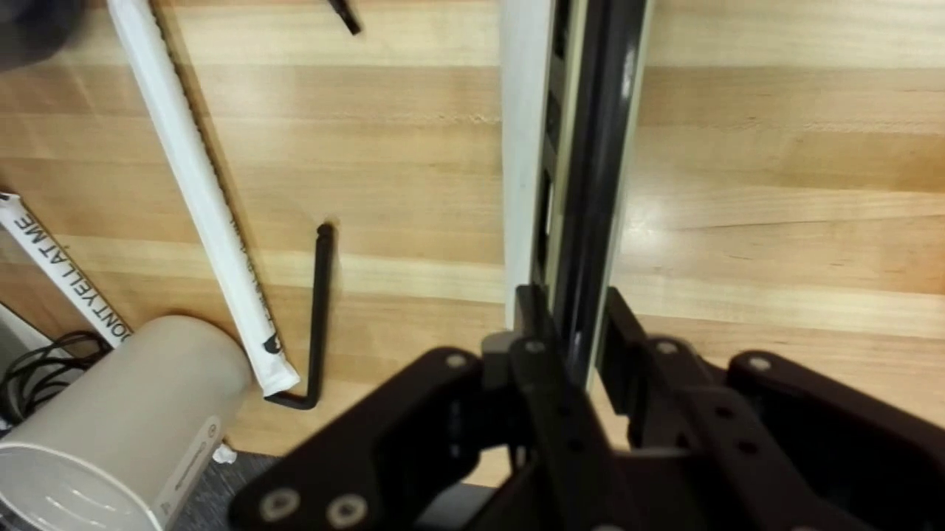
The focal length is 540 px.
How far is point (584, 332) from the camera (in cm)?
14.8
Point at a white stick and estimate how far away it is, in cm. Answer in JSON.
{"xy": [241, 282], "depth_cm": 32.3}
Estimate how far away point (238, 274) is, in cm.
32.0
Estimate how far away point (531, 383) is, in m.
0.106
